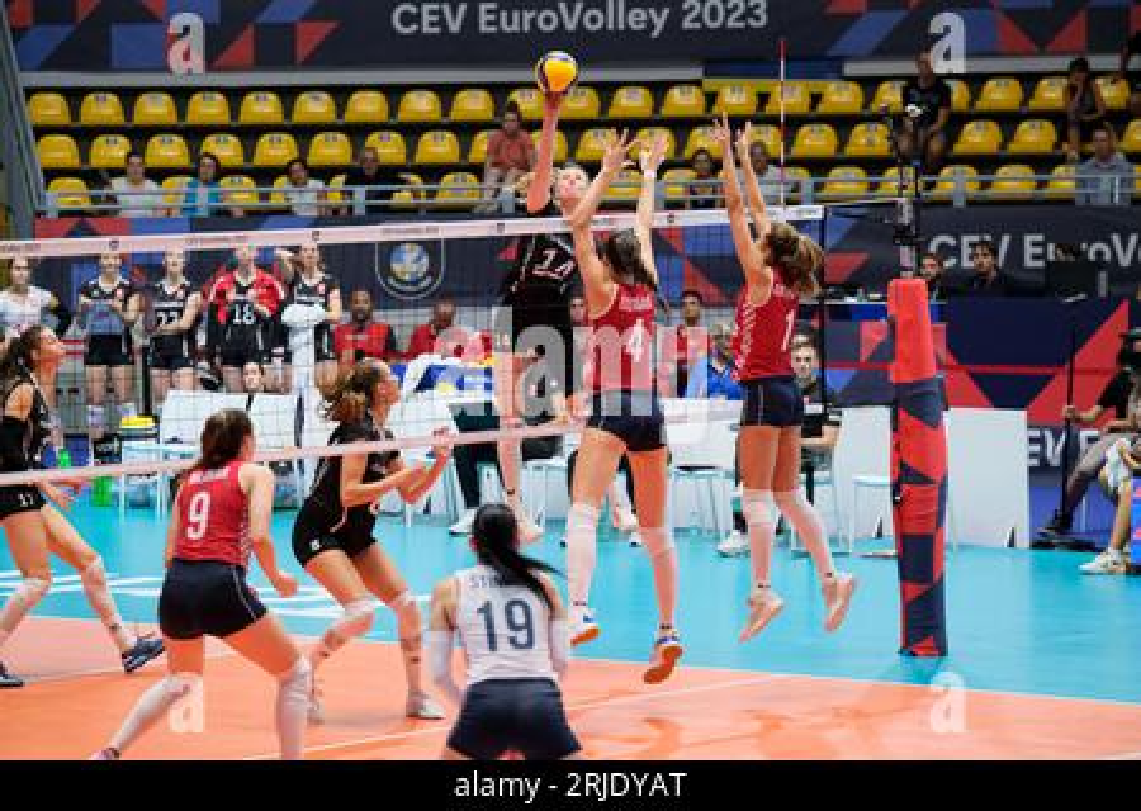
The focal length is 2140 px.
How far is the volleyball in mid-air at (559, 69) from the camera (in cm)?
1188.3
